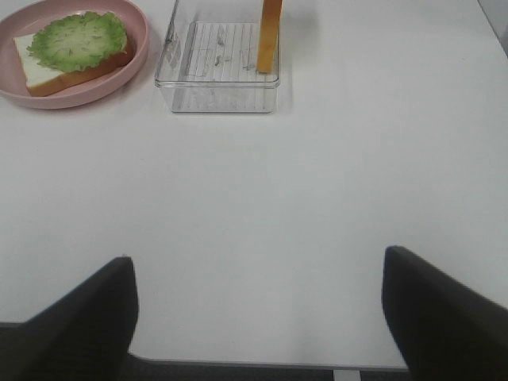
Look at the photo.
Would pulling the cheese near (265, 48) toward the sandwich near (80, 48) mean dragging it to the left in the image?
yes

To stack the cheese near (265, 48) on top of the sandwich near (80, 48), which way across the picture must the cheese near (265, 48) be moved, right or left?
left

